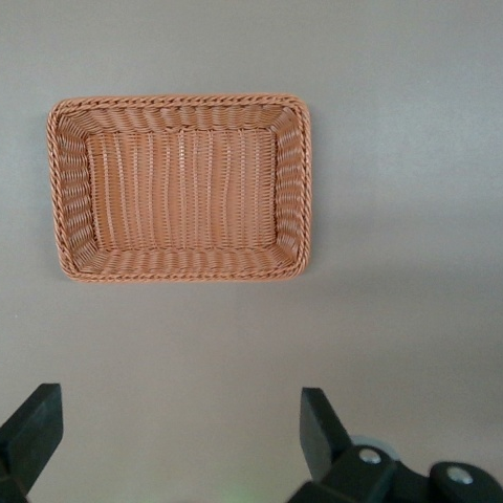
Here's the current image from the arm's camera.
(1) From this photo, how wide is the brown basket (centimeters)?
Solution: Probably around 24.3 centimetres.
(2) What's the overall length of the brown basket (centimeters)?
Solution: 34.4 centimetres, roughly.
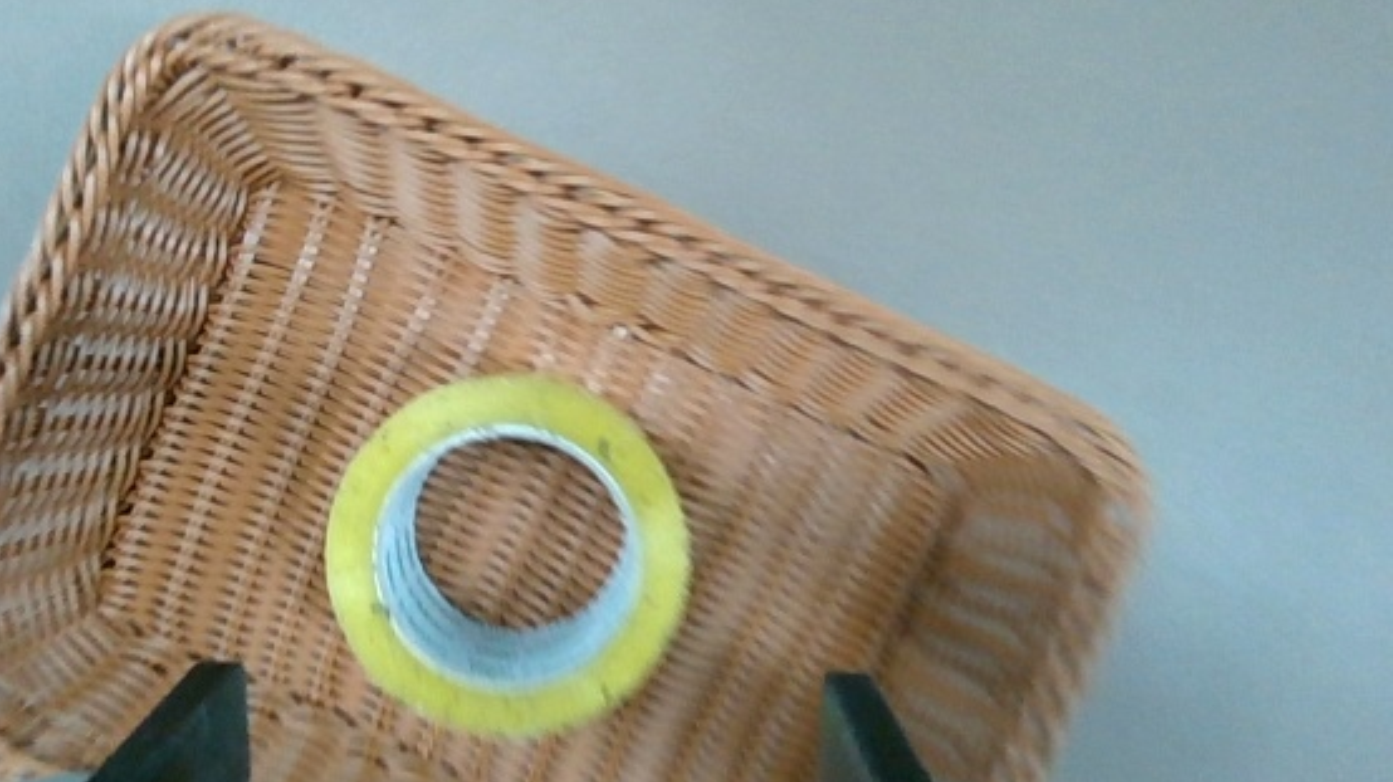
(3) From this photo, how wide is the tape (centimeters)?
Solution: Probably around 11.3 centimetres.
